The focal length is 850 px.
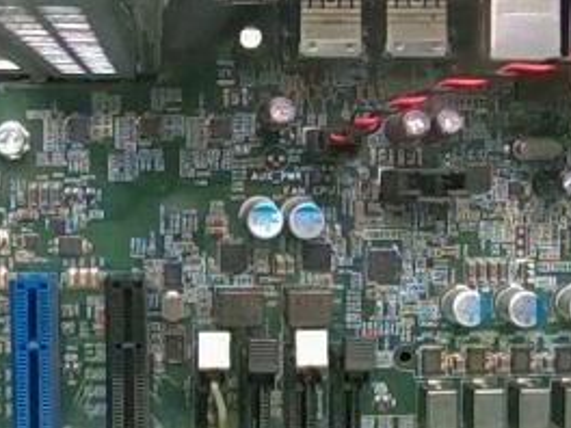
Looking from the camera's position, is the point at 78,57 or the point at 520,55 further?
the point at 520,55

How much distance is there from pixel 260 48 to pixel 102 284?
0.207 ft

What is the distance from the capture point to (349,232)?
7.76 inches

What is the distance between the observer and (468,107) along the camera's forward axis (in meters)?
0.199

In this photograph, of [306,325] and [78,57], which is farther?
[306,325]

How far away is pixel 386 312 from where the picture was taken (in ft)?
0.655

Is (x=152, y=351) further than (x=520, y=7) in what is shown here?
Yes

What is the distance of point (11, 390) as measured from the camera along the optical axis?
0.183 meters

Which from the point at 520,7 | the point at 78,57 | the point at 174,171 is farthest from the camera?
the point at 174,171

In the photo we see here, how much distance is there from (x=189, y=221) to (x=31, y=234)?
0.036 meters

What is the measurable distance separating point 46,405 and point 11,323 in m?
0.020

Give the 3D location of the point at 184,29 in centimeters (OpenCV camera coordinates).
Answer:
(-2.2, -4.0, 18.2)

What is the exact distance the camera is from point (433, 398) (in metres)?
0.196

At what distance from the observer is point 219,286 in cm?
19.4

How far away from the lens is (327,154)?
0.183 meters

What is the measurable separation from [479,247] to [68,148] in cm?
9.6

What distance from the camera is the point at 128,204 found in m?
0.190

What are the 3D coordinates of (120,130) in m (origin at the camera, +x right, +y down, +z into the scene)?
(-0.037, -0.019, 0.188)

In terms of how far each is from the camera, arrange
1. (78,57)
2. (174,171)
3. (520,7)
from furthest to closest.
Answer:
(174,171), (520,7), (78,57)

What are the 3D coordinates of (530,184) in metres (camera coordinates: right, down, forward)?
(0.055, -0.007, 0.202)

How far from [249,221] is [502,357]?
0.221 ft

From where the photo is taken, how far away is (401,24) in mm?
180

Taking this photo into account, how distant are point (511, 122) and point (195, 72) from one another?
2.87 inches
